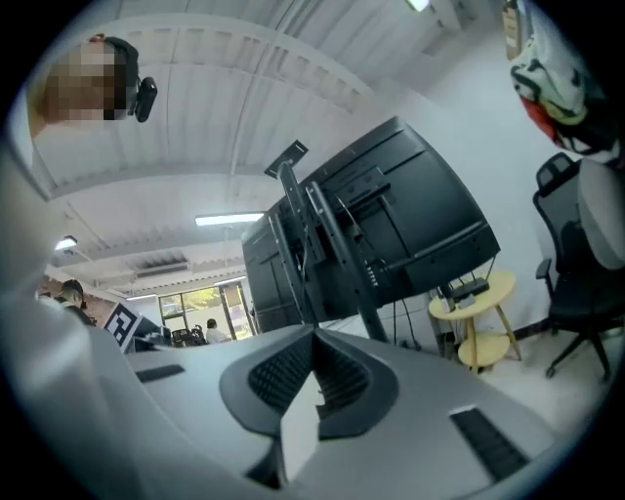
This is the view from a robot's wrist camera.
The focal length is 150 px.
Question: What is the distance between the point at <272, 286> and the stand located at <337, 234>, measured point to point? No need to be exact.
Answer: around 0.5 m

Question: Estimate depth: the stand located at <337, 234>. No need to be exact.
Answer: around 0.5 m

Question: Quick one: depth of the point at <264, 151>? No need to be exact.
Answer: around 1.8 m

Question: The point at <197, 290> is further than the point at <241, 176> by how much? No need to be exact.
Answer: around 2.7 m

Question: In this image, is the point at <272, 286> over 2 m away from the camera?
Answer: no

